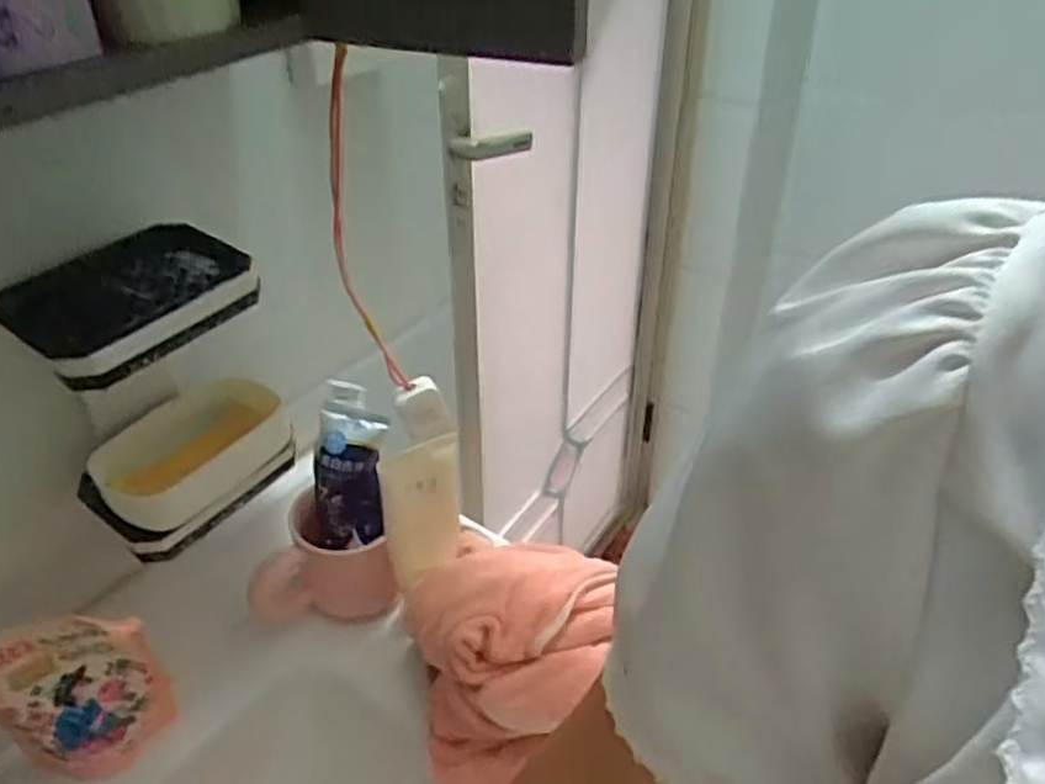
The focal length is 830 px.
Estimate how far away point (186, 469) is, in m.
0.534
